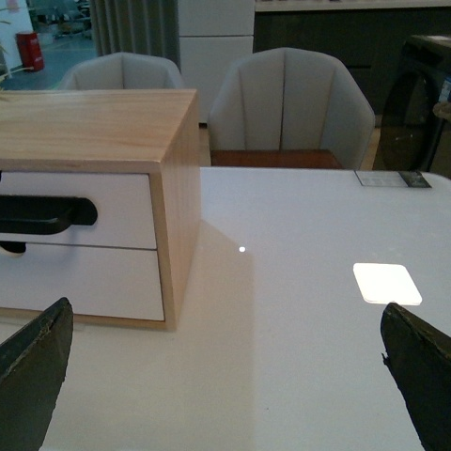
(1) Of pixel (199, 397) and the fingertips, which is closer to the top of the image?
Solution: The fingertips are closer to the top edge than pixel (199, 397).
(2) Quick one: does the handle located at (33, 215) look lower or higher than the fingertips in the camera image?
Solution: The handle located at (33, 215) is higher in the camera image.
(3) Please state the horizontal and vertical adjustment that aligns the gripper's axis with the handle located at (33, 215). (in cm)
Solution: It's 15.3 cm to the left and 8.6 cm down.
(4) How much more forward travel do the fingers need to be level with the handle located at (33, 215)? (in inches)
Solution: The handle located at (33, 215) is 8.6 in ahead.
